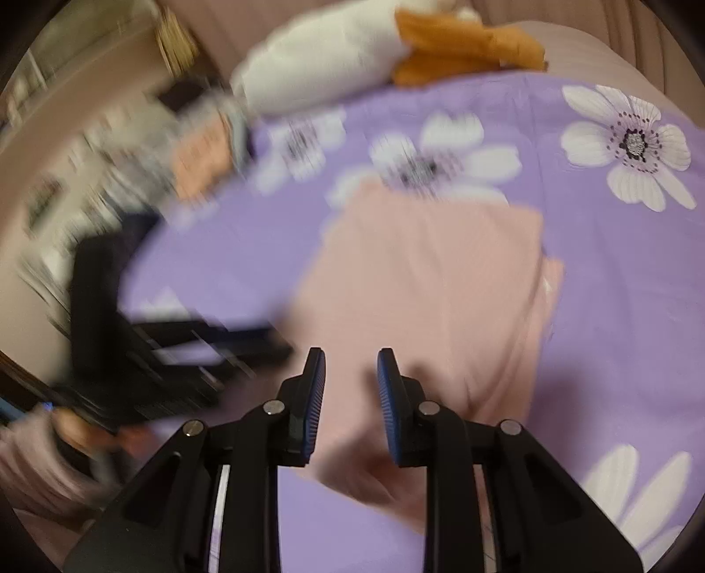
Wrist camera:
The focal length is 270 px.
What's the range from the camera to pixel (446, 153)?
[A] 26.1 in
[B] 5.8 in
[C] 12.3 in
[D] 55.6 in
C

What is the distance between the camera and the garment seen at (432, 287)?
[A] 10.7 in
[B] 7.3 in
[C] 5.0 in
B

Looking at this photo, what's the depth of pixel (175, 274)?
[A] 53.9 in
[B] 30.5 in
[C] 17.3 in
C

